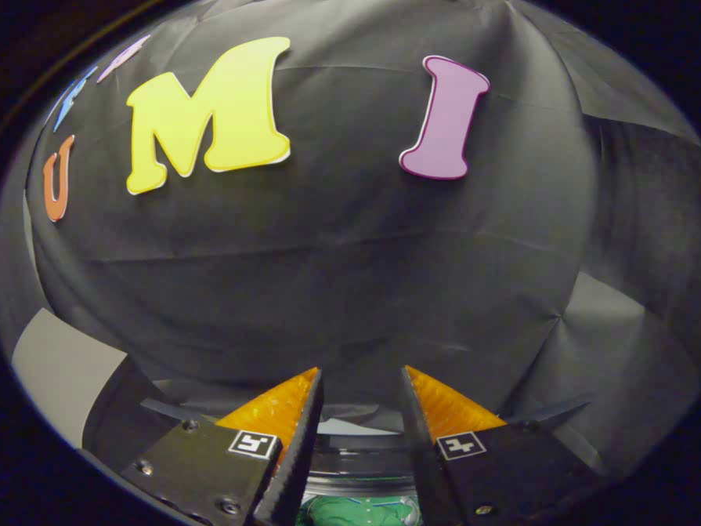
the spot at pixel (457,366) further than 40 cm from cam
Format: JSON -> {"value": true}
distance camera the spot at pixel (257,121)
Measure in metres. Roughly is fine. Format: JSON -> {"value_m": 0.31}
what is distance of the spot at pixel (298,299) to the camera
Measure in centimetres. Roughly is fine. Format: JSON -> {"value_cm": 50}
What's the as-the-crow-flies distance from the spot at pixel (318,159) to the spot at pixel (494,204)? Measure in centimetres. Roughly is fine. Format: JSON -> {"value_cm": 32}
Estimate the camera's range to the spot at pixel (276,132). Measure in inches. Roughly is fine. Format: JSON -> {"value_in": 13}
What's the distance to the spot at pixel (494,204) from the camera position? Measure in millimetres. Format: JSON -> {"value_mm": 396}
